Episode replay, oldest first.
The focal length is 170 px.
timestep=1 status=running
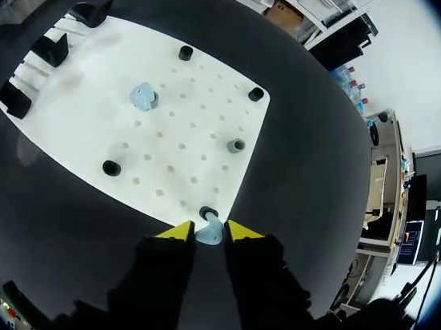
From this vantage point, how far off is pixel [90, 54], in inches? 3.9 inches
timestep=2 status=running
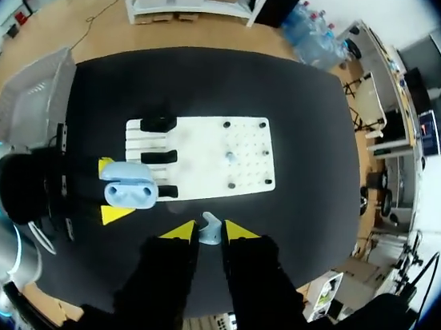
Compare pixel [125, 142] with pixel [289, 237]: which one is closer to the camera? pixel [125, 142]
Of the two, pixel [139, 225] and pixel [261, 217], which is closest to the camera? pixel [139, 225]
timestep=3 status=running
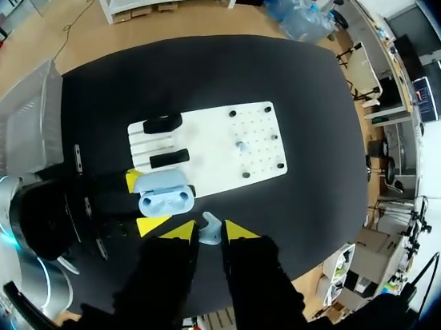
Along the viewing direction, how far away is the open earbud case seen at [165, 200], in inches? 5.5 inches
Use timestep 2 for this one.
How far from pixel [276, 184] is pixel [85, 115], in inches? 17.6 inches
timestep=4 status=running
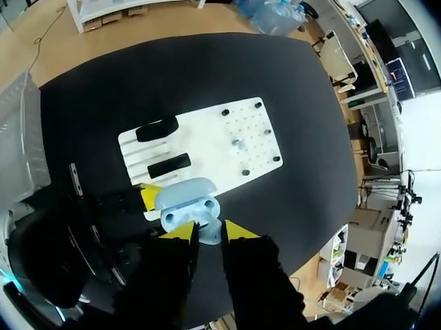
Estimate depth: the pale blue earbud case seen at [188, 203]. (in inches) 4.5 inches
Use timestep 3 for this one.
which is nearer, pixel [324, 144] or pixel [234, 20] pixel [324, 144]
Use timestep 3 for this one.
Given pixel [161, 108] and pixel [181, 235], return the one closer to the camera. pixel [181, 235]
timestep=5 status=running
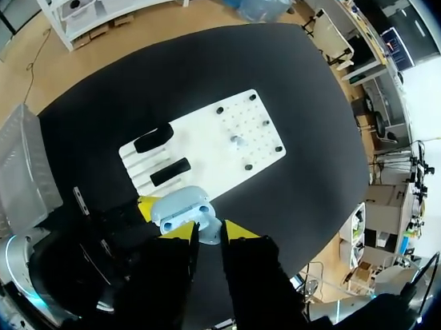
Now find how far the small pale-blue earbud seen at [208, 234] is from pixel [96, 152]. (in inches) 10.7 inches
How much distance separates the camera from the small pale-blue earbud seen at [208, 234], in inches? 4.1 inches
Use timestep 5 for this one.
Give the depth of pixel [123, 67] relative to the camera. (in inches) 10.4 inches
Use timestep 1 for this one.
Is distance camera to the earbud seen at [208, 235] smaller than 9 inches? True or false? true
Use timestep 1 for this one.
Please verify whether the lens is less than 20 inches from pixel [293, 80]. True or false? true
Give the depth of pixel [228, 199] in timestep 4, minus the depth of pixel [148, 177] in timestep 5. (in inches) 1.7 inches
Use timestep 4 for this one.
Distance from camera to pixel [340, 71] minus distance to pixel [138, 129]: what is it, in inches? 27.5 inches
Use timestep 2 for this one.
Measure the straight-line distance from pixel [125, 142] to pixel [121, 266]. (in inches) 10.4 inches
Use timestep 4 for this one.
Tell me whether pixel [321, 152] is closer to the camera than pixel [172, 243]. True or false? false
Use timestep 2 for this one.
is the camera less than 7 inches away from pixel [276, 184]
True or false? false
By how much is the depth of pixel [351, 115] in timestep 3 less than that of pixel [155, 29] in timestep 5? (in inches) 21.8 inches
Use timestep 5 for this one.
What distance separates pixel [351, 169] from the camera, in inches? 16.9 inches
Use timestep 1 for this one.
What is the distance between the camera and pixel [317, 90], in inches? 8.9 inches
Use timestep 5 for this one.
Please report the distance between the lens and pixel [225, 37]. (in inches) 12.8 inches
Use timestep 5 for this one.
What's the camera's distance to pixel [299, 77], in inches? 14.9 inches
